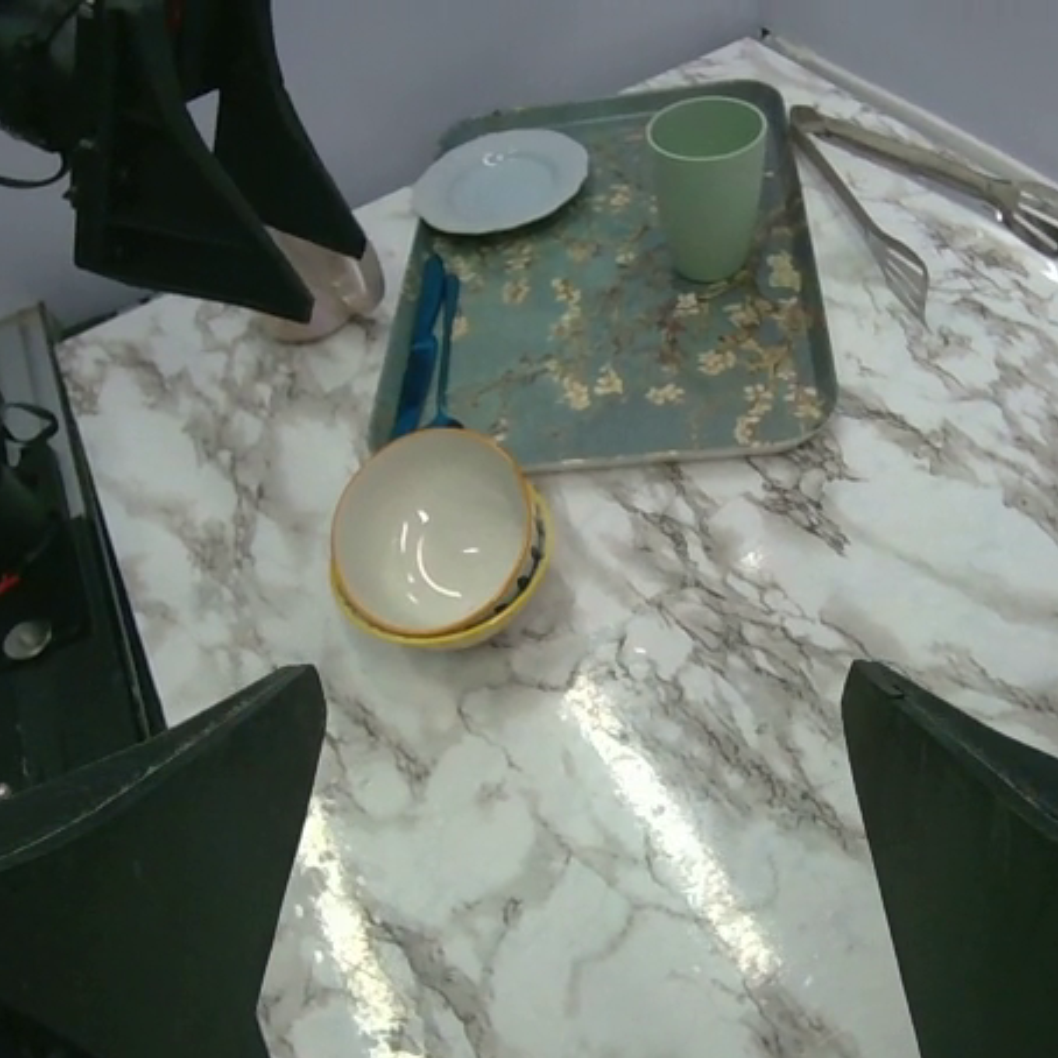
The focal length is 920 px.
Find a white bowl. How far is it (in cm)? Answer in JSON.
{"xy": [432, 530], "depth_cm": 53.5}
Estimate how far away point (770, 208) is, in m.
0.71
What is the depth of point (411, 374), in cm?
65.4
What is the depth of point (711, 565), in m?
0.53
